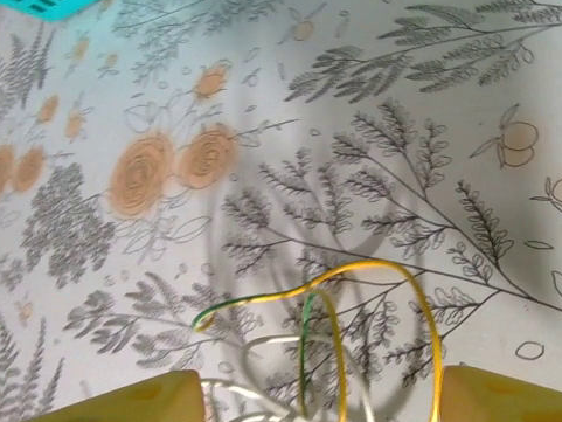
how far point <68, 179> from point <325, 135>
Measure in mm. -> 157
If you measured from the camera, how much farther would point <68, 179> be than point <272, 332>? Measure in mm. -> 103
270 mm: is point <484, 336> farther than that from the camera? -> no
